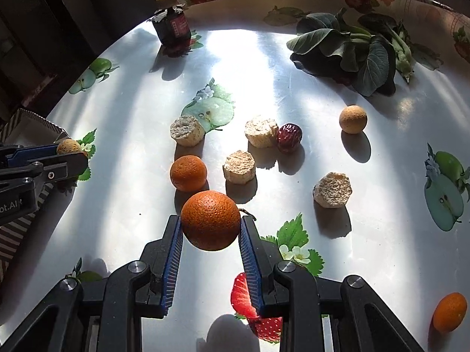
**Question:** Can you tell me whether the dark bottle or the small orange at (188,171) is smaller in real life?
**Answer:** the small orange

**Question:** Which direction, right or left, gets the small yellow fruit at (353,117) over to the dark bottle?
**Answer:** left

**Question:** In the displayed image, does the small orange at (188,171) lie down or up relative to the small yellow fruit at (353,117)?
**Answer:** down

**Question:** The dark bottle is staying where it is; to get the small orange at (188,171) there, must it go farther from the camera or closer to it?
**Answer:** farther

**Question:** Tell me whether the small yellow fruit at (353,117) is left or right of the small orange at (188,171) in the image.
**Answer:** right

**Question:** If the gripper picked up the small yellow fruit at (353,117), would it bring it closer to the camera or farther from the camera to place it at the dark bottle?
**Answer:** farther

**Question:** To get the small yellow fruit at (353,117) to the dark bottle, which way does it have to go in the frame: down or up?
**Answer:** up

